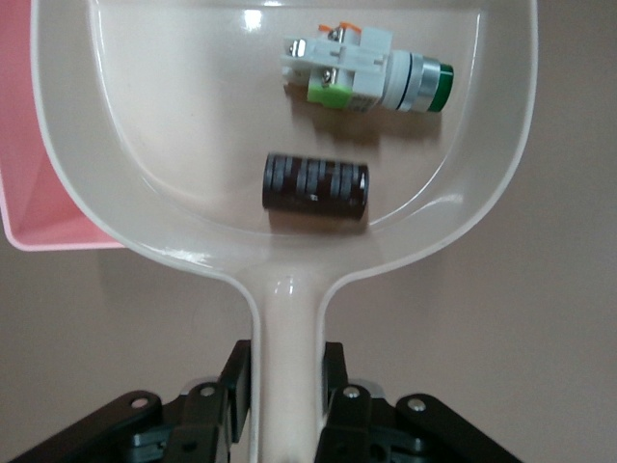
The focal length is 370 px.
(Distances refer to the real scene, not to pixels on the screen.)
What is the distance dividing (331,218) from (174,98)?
0.092m

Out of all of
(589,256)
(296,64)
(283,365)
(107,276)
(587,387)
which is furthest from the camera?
(587,387)

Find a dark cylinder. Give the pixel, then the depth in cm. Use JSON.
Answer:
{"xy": [315, 186], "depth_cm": 16.6}

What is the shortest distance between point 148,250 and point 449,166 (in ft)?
0.454

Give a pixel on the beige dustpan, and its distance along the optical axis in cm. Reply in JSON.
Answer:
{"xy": [194, 145], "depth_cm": 17.6}

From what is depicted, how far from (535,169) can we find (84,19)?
0.403m

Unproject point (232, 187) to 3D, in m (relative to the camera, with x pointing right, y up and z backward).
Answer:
(-0.038, 0.023, -0.179)

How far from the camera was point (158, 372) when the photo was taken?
0.405m

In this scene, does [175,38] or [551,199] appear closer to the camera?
[175,38]

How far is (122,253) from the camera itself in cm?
37.7

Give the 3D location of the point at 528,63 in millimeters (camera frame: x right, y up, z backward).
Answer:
(93, 74, -158)

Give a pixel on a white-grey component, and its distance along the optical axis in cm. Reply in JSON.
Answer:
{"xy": [366, 78], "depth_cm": 16.3}

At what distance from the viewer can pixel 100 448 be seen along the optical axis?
0.093 metres

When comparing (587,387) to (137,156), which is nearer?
(137,156)

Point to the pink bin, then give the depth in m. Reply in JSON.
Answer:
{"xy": [24, 193], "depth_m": 0.282}

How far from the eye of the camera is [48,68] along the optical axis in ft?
0.478

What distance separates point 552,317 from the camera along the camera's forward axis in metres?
0.423

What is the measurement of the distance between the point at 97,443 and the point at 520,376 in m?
0.470

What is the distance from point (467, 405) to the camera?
440 millimetres

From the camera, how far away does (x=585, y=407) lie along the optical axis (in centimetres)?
45.1

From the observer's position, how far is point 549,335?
1.403 ft
